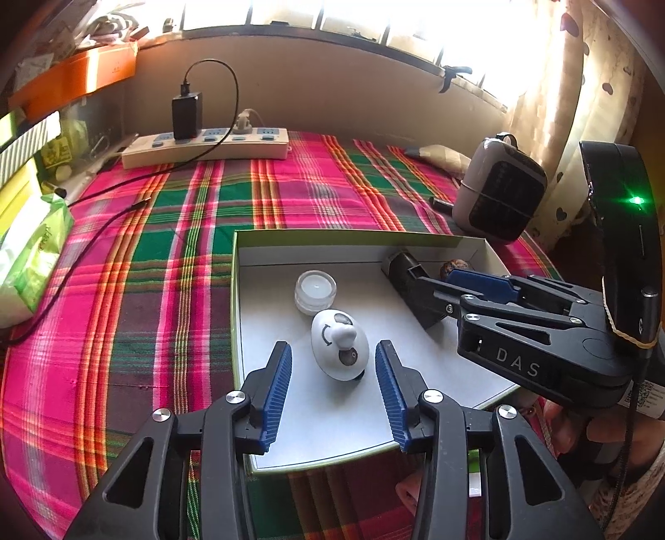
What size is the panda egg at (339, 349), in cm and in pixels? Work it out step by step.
Physical size ≈ 4.3 cm
Edges: (336, 309), (343, 381)
Apparent size = √((343 − 336)² + (381 − 309)²) = 72 px
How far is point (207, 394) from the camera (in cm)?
12.5
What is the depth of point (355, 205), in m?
0.277
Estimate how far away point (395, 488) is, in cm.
10.7
